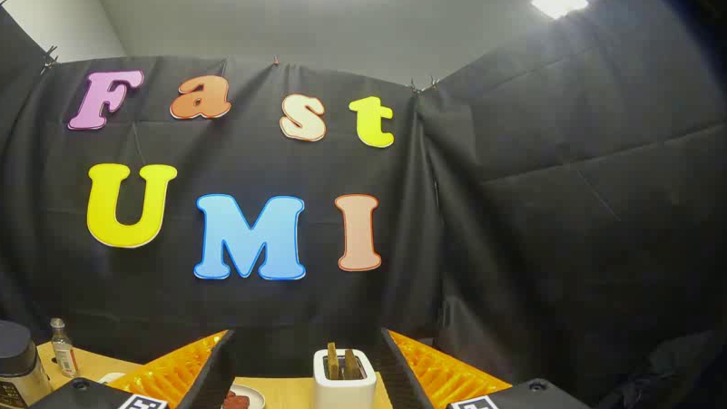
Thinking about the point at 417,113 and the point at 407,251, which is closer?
the point at 407,251

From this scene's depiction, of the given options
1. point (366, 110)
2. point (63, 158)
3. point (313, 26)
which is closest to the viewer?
point (63, 158)

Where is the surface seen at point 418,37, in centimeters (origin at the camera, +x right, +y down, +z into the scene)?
(57.4, -168.4, 220.7)

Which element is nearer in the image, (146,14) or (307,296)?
(307,296)

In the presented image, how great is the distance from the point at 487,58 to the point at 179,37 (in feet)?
8.77

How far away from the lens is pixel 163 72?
0.88m

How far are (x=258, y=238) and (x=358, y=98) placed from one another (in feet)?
2.73

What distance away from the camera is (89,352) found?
1.648 ft

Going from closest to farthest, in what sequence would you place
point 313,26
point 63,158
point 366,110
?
point 63,158 → point 366,110 → point 313,26

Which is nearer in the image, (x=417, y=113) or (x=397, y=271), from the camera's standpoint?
(x=397, y=271)

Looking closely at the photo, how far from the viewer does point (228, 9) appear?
1.77 metres

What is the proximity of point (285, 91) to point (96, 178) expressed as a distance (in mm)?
846

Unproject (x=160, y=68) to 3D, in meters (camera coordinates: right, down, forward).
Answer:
(-0.810, -0.669, 0.877)

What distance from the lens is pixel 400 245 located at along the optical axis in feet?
3.59

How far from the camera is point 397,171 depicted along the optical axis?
3.934ft

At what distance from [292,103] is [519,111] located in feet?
2.88

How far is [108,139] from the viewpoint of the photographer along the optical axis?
0.73 meters

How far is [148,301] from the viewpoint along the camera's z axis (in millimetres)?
707

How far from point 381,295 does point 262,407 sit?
64.1 centimetres

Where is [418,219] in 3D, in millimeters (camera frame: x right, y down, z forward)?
(218, 63, 1133)

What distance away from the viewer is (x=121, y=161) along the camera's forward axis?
756mm

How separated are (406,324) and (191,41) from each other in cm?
307.8

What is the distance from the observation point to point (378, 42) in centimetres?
230.4
